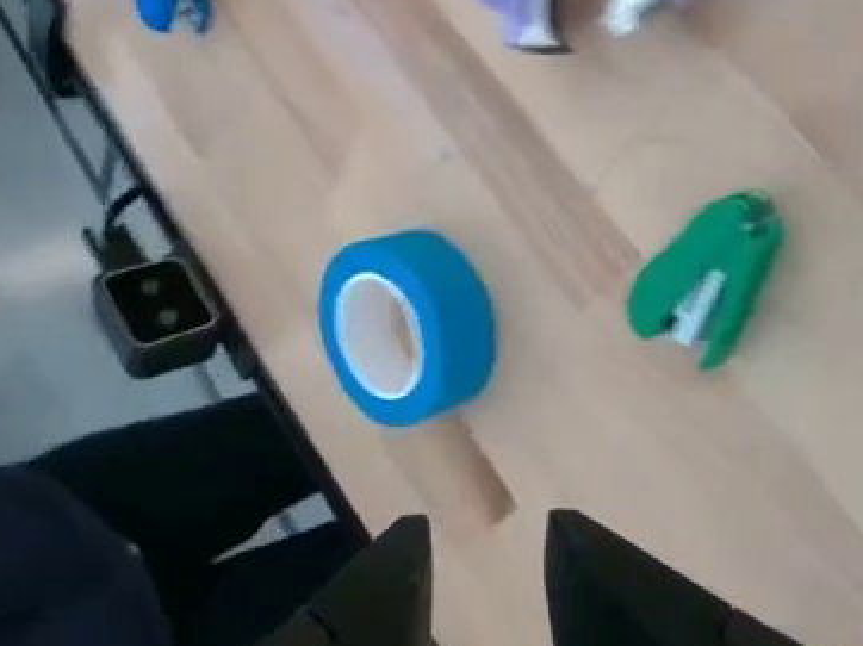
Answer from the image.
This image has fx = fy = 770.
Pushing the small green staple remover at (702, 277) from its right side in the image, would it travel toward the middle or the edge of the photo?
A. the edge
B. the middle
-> B
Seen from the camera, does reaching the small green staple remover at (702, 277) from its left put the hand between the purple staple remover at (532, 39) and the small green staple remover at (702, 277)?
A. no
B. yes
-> B
